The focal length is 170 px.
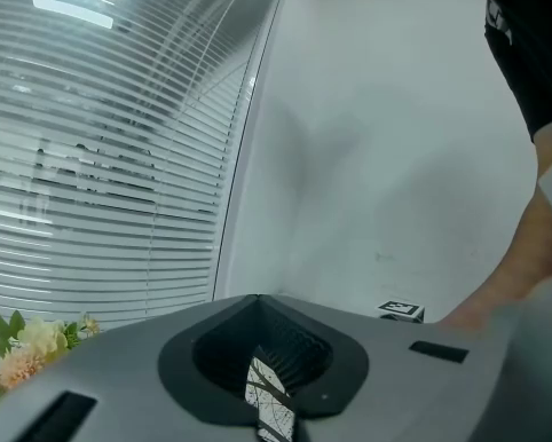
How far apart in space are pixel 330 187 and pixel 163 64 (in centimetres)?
59.4

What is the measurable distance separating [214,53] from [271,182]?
0.401 metres

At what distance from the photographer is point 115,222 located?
244mm

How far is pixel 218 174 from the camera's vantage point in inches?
15.77

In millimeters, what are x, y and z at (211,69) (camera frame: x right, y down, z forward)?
(-157, -379, 322)

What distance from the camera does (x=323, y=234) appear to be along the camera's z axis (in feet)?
1.963

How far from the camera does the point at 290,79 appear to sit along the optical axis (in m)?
0.507

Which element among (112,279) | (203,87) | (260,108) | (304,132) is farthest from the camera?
(304,132)

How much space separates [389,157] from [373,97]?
0.244 meters

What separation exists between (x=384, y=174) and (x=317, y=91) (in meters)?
0.477

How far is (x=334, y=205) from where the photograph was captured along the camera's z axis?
1.903ft

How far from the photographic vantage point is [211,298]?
0.426m

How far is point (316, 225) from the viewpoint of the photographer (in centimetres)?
61.5

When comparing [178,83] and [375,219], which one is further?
[375,219]

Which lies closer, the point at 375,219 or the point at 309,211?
the point at 375,219

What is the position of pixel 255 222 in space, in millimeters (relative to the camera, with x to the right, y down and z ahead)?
(-57, 5, 486)

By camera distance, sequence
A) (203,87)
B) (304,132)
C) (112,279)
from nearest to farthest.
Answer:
(112,279), (203,87), (304,132)

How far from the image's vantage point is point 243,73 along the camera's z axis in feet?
1.292

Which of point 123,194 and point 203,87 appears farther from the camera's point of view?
point 203,87

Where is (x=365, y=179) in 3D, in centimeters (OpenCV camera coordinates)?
(29.3, -13.2, 52.1)

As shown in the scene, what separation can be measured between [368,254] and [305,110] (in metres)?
0.574

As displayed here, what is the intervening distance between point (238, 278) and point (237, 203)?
20.5cm

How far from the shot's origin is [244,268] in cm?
46.7
